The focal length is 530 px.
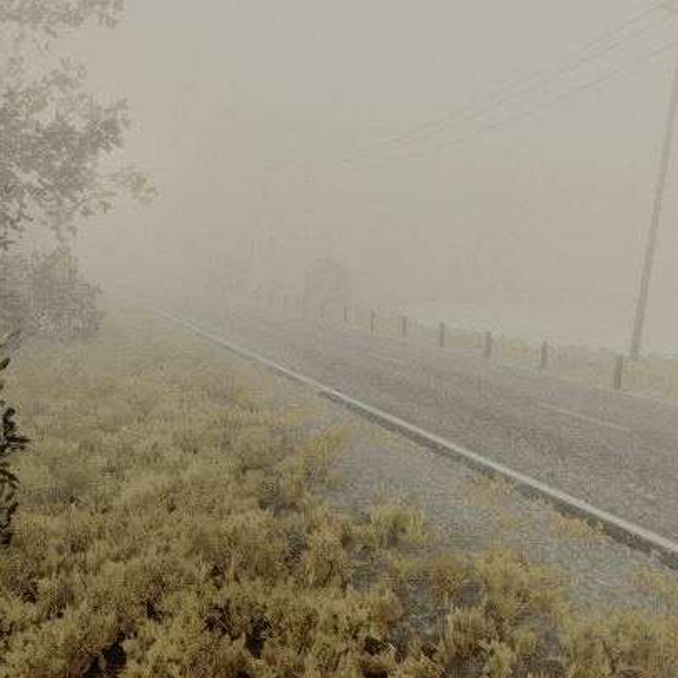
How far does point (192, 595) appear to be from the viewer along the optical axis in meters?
5.30

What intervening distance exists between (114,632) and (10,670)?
103 centimetres

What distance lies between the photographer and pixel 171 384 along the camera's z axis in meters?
13.5

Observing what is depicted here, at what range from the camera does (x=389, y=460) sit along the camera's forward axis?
31.4ft

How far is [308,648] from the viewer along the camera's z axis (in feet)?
15.1

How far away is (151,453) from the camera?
8.98 m

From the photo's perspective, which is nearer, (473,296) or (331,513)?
(331,513)

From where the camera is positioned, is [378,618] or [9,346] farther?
[9,346]

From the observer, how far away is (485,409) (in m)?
12.0

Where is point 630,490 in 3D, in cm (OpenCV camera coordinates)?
(441, 229, 801)

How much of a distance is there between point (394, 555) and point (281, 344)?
560 inches

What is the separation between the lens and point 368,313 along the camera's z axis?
103ft

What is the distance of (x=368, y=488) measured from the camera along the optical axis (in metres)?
8.35

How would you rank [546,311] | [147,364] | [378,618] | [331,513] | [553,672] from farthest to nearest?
[546,311] → [147,364] → [331,513] → [378,618] → [553,672]

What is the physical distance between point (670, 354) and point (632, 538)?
68.4 feet

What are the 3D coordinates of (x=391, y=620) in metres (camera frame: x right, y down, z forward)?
(0.54, 2.88, 5.41)

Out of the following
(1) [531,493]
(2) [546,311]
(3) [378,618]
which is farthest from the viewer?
(2) [546,311]

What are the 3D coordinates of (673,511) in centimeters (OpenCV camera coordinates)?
(465, 240, 735)

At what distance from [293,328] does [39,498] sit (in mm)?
17288

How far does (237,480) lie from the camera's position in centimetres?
869

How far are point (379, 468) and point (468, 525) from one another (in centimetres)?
220

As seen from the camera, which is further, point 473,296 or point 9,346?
point 473,296
